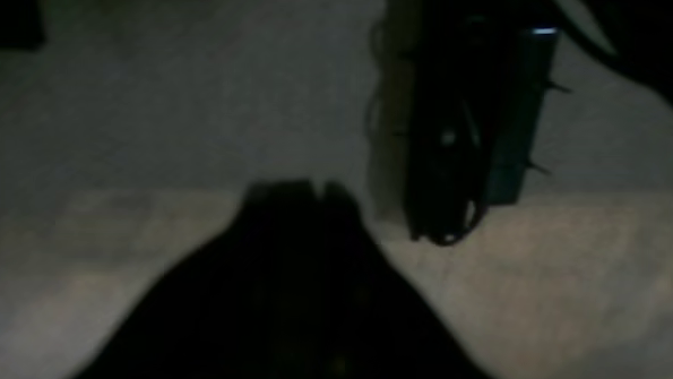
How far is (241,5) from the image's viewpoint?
553 millimetres

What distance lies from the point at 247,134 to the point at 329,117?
0.08 m

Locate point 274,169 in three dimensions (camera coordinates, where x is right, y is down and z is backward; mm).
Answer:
(-65, -20, -641)

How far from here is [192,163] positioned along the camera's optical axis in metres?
0.64

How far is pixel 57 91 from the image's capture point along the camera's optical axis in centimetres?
59.0

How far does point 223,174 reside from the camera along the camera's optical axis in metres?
0.64

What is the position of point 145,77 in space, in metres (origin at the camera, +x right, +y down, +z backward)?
(-0.182, -0.105, -0.585)

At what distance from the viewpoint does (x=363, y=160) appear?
636mm

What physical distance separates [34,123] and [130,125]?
3.87 inches

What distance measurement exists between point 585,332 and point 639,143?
264 mm

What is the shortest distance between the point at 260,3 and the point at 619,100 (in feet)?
1.17

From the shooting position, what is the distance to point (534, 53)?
54.2cm

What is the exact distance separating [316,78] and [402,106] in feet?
0.28

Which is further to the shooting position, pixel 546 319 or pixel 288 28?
pixel 546 319

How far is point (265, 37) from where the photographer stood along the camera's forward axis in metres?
0.57

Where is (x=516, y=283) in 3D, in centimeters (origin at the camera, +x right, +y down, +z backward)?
(21.4, 11.4, -75.1)

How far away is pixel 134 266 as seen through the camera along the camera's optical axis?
70.5 cm

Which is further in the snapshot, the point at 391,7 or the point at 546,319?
the point at 546,319

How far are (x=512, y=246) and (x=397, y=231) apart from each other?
0.14 m

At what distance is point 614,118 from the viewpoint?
64.3 cm
